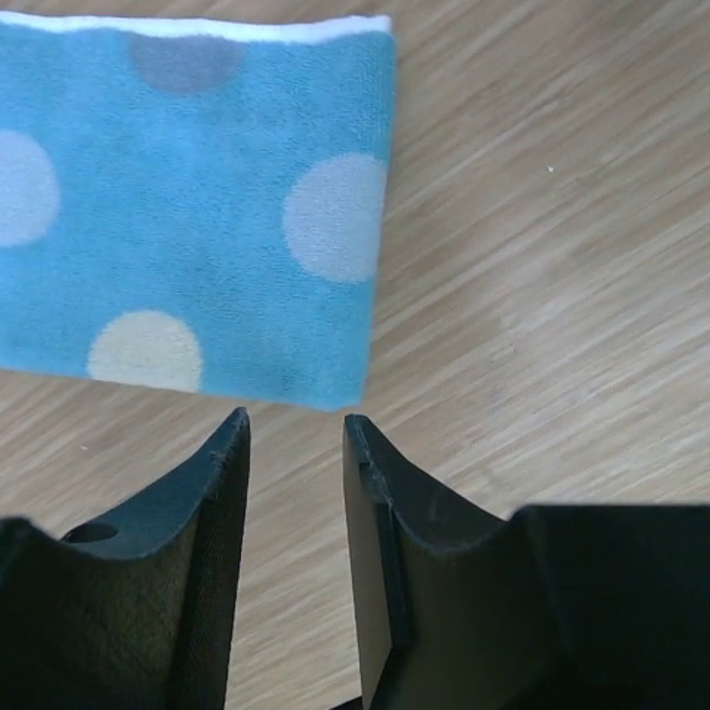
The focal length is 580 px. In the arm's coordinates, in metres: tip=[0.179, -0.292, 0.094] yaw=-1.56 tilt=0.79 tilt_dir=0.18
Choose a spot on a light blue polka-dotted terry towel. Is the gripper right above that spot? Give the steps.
Light blue polka-dotted terry towel: pixel (102, 198)
Spot straight below the gripper: (332, 389)
Offset right in the picture ≈ -0.087 m
Offset up in the picture ≈ 0.072 m
Picture right, in the arm's axes = (cos(yaw), sin(yaw)) = (cos(-1.56), sin(-1.56)) = (0.011, -1.000)
Picture up, in the arm's axes = (-sin(yaw), cos(yaw)) = (1.000, 0.011)
Move = offset right × picture right + offset up × picture up = -0.087 × (0.011, -1.000) + 0.072 × (1.000, 0.011) = (0.071, 0.088) m
New position = tip + move = (0.179, -0.292) + (0.071, 0.088) = (0.250, -0.204) m
Length of the move = √(0.071² + 0.088²) = 0.113 m
Lined up (within 0.02 m)? 0.113 ≥ 0.02, so no
